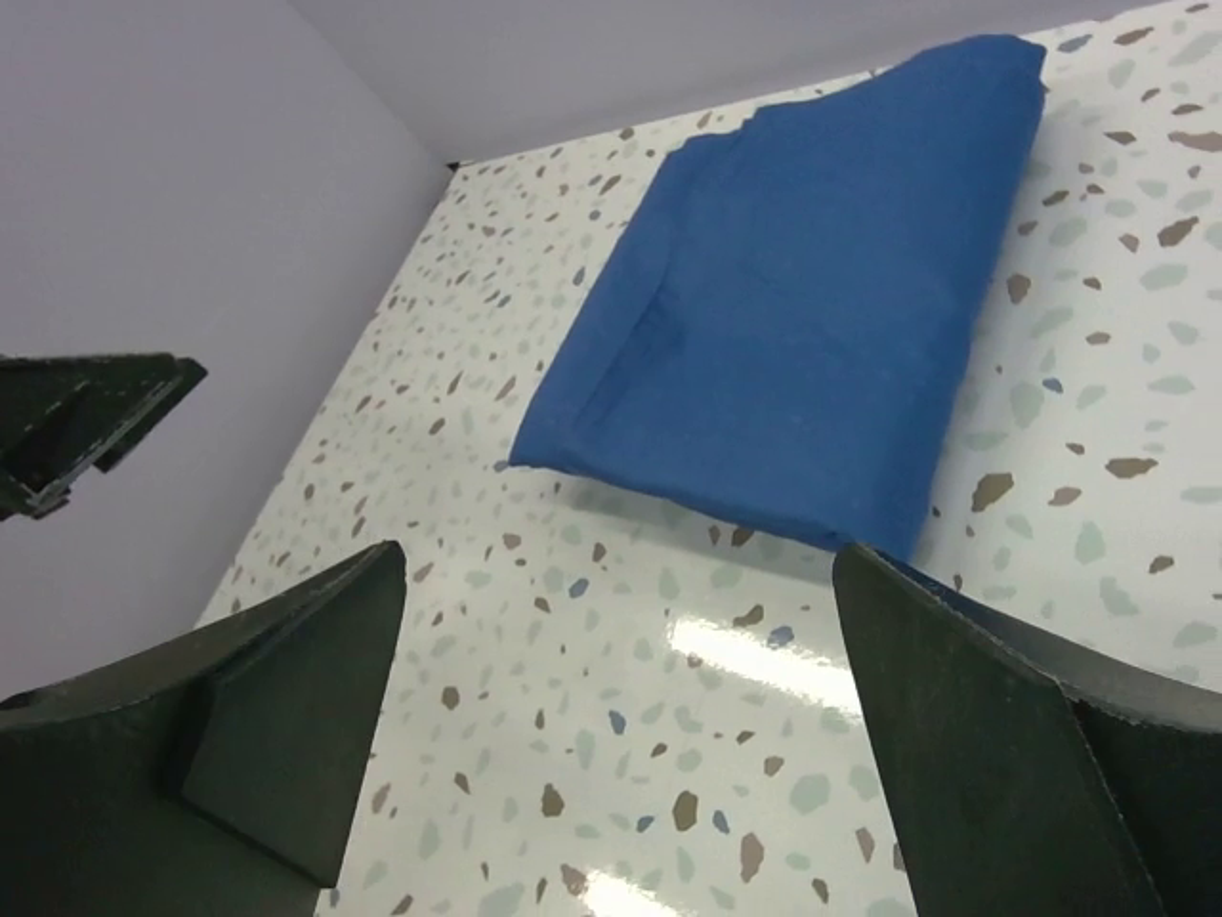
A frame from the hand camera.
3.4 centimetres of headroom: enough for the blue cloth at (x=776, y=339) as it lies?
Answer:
No
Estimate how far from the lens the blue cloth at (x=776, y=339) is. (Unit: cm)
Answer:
40.3 centimetres
